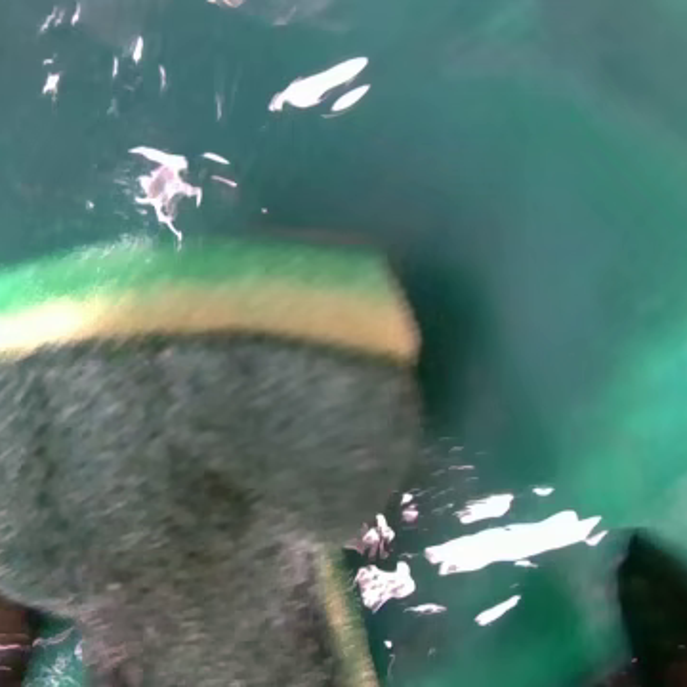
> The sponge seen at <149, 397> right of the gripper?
No.
